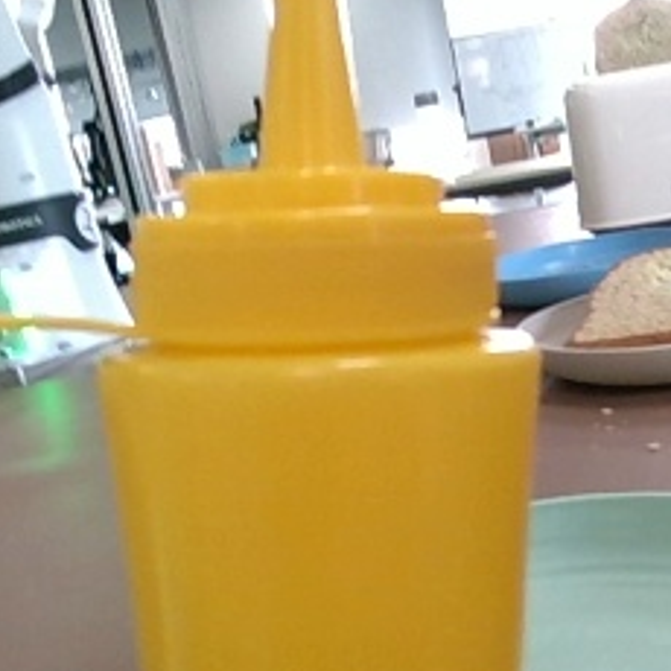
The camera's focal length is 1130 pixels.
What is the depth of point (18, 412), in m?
0.836
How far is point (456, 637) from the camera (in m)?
0.098
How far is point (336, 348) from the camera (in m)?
0.091
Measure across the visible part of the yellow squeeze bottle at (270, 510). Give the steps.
Real size ≈ 3.6 cm
Opposite edges: (121, 510), (526, 510)
Apparent size = 526 − 121 = 405 px
